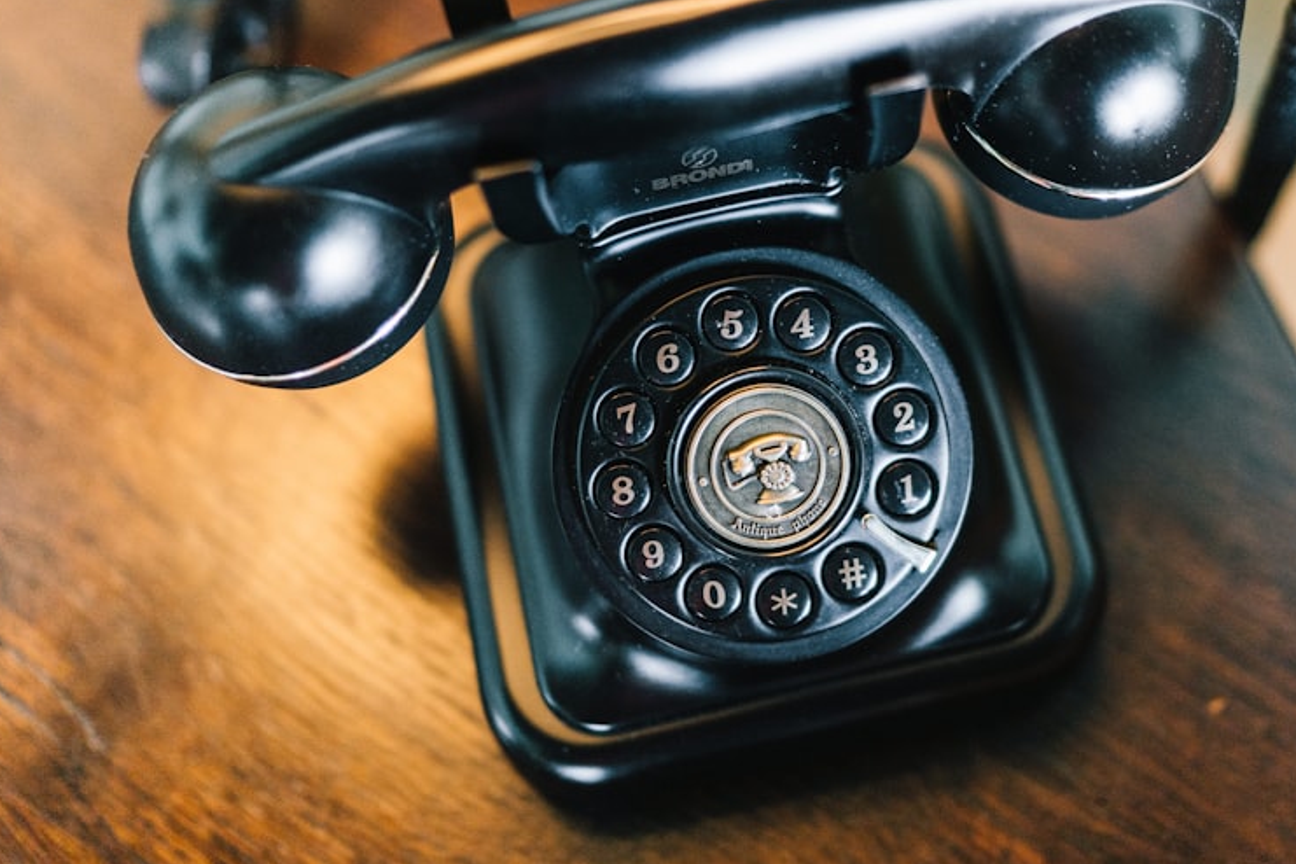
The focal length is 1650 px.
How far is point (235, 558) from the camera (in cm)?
39.4
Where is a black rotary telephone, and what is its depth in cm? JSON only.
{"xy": [724, 298], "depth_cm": 35.1}
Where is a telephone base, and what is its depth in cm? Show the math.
Position in the image: (733, 705)
Endpoints: (466, 574), (1059, 453)
Apparent size = √((1059 − 466)² + (574 − 453)²) = 605 px
Actual size ≈ 13.1 cm
Distance from the camera = focal length × actual size / apparent size = 1650 × 13.1 / 605 = 35.7 cm
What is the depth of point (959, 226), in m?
0.398
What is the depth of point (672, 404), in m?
0.347
